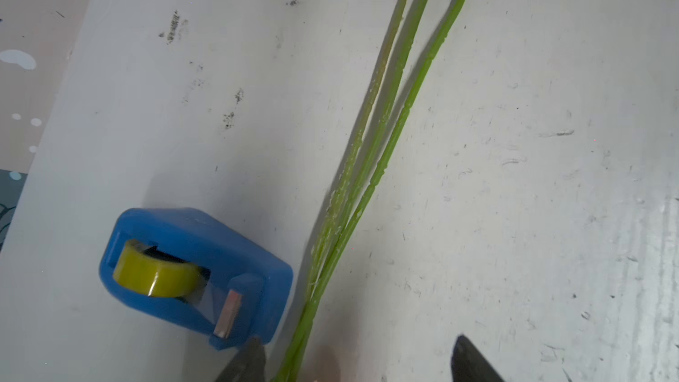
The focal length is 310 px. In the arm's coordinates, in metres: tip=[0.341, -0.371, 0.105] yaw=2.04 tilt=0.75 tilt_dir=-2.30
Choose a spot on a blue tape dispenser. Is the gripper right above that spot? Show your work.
Blue tape dispenser: pixel (183, 270)
Where the gripper would land: (405, 301)
Error right in the image ≈ -0.126 m
Error up in the image ≈ 0.017 m
Image right, in the arm's axes = (cos(yaw), sin(yaw)) = (cos(2.04), sin(2.04)) = (-0.452, 0.892)
Image up, in the arm's axes = (-sin(yaw), cos(yaw)) = (-0.892, -0.452)
Move = error right · image right + error up · image up = -0.126 · (-0.452, 0.892) + 0.017 · (-0.892, -0.452) = (0.042, -0.120) m
Goal = tip + move = (0.341, -0.371) + (0.042, -0.120) = (0.383, -0.491) m
Distance to move = √(0.042² + (-0.120)²) = 0.127 m
Lined up (within 0.02 m)? 0.127 ≥ 0.02, so no
